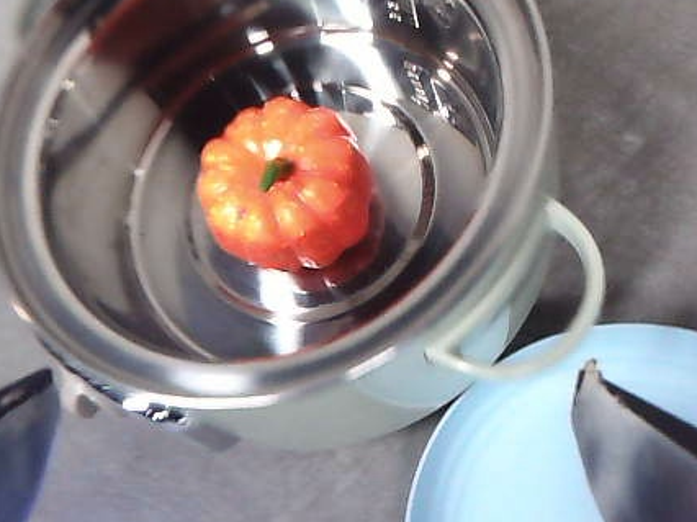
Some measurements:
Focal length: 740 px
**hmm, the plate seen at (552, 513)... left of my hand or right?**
right

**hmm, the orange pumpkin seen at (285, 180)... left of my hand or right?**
left

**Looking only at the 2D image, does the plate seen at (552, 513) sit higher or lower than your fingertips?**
lower

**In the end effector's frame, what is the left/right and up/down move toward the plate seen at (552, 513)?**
10.6 cm to the right; 16.2 cm down

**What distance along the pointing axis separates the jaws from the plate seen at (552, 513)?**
15.4 cm

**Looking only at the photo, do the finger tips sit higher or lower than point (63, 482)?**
higher

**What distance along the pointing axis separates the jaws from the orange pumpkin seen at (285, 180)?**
18.3 cm

